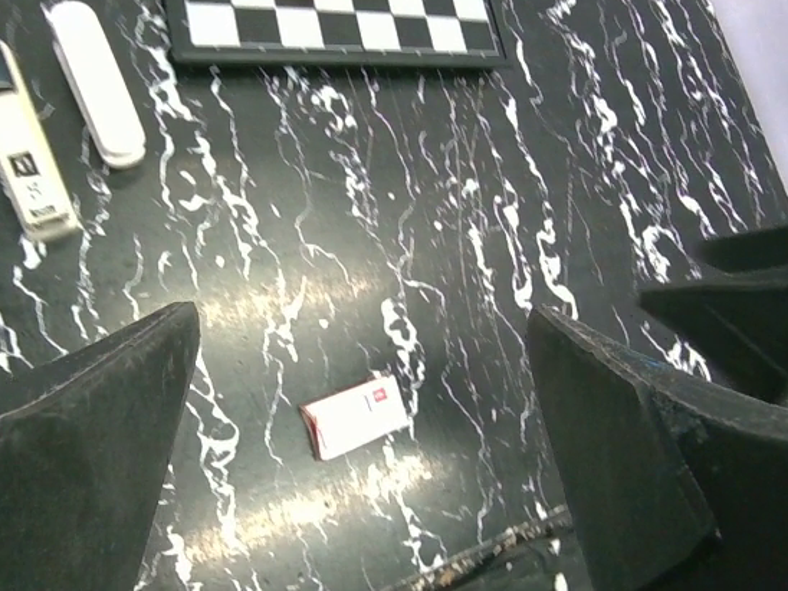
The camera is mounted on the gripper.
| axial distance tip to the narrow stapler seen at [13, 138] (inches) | 7.5 |
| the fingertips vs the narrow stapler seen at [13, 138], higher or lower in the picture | lower |
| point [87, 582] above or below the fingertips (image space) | below |
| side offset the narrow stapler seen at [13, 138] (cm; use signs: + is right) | -21.8 |
